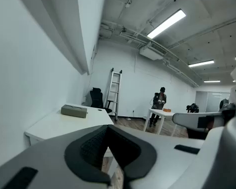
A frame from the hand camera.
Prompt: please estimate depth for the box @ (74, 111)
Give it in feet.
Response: 2.1 ft

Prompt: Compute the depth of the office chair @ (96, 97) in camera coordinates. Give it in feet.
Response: 8.4 ft

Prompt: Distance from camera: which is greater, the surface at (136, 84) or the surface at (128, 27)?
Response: the surface at (136, 84)

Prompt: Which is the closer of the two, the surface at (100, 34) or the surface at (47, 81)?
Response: the surface at (47, 81)

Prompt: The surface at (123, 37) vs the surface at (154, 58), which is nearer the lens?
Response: the surface at (123, 37)

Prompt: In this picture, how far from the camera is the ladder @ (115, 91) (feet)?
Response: 9.9 ft

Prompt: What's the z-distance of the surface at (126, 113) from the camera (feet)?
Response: 10.8 ft

